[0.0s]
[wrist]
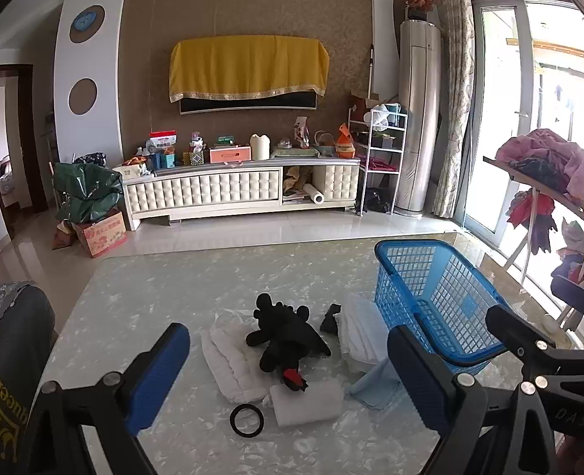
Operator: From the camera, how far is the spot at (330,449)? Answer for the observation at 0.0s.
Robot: Around 0.23m.
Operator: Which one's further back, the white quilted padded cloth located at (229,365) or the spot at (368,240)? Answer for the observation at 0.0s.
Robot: The spot at (368,240) is more distant.
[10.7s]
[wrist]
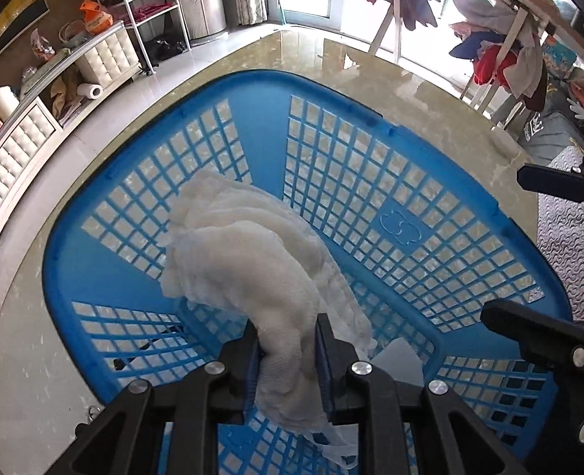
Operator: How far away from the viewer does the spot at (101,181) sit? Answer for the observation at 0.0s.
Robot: Approximately 1.24m.
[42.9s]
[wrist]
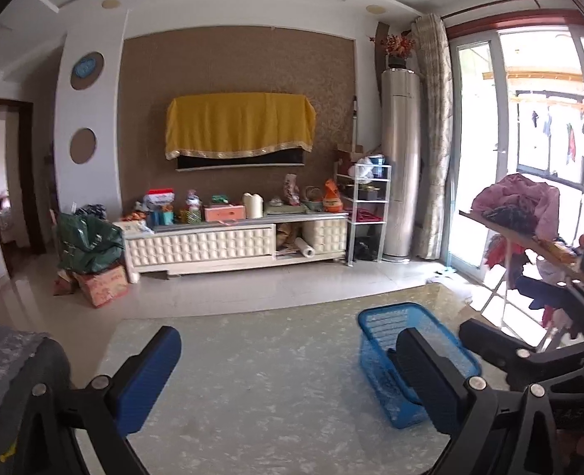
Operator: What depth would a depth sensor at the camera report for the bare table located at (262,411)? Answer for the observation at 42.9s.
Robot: 0.39m from the camera.
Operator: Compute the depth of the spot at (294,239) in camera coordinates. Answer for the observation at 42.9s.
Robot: Its depth is about 2.10m.
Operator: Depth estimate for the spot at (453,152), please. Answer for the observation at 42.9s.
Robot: 1.83m.
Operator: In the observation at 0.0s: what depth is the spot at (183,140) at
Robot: Roughly 1.67m.
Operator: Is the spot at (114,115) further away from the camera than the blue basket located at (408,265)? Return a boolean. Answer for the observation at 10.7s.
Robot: true
